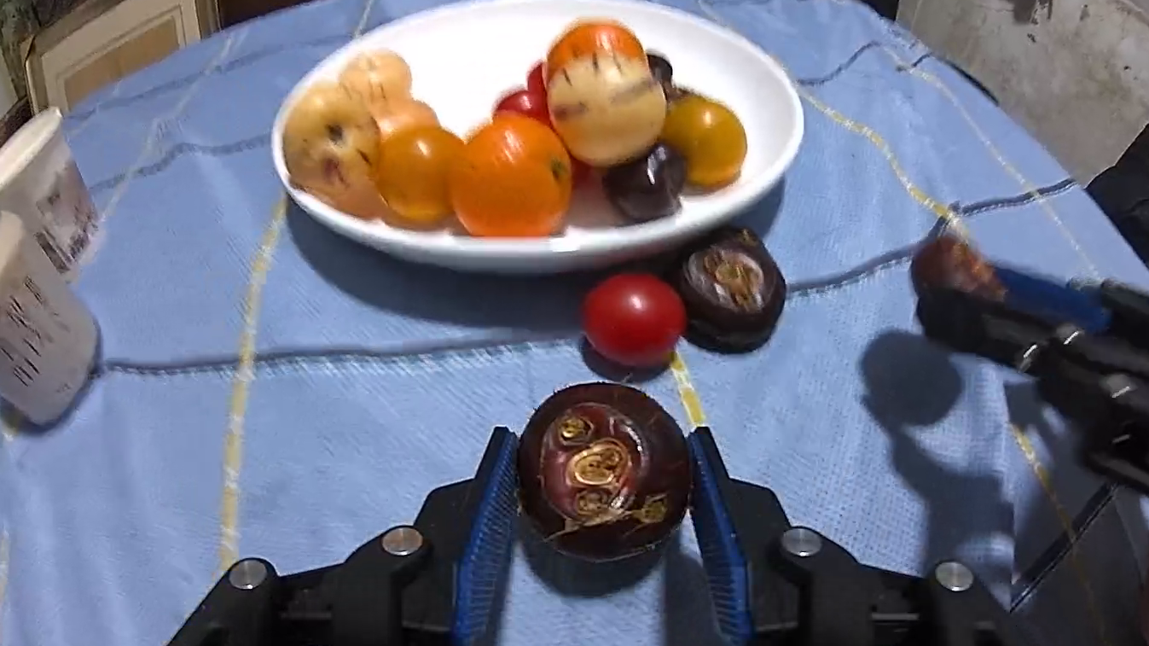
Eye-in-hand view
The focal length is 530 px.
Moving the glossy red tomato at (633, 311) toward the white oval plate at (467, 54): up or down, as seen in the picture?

up

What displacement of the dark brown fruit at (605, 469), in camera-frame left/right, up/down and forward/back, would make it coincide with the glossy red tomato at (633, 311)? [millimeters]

9 mm right, 33 mm up, 52 mm forward

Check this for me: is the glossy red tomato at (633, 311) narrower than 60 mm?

yes

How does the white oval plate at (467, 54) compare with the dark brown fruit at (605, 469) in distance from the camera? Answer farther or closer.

farther

